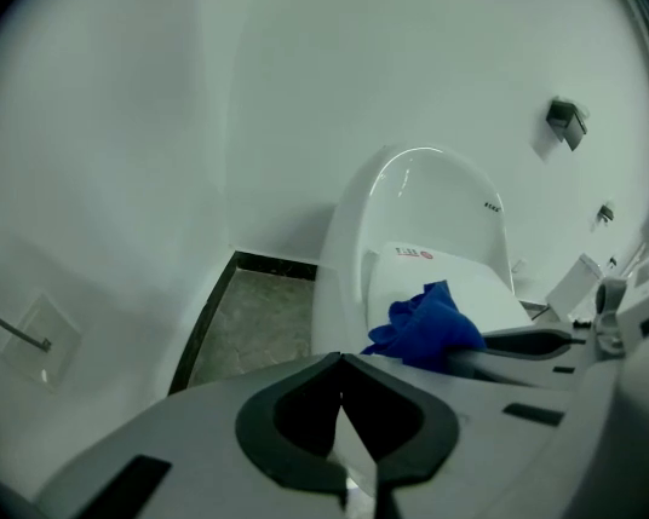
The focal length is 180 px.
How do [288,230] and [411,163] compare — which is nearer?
[411,163]

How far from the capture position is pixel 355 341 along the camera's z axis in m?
0.183

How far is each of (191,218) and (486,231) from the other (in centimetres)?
72.4

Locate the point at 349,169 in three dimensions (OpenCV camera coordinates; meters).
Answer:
(0.073, -0.275, 0.524)

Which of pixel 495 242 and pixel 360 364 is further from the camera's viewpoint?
pixel 495 242

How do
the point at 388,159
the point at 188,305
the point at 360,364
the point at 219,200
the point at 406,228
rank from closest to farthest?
1. the point at 360,364
2. the point at 388,159
3. the point at 406,228
4. the point at 188,305
5. the point at 219,200

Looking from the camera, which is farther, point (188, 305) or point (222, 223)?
point (222, 223)

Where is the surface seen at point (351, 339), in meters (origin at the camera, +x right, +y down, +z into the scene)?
(0.029, 0.088, 0.188)

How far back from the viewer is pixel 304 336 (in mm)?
594

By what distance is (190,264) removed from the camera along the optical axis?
46.2cm

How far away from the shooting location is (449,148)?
45.6cm

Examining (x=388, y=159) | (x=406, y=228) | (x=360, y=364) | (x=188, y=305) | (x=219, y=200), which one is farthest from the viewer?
(x=219, y=200)

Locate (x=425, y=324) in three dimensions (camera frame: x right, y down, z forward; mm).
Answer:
(70, 46, 112)

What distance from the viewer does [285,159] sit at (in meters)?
0.511

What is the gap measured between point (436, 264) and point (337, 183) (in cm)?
41.1

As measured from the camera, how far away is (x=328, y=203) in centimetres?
59.2

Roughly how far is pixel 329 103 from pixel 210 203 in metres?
0.447

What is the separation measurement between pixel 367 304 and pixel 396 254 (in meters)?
0.095

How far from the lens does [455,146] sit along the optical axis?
0.450m

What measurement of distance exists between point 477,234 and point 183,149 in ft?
2.228

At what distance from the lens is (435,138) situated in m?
0.445

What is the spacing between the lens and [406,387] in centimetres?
6.1

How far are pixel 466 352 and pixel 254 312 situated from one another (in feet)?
2.099
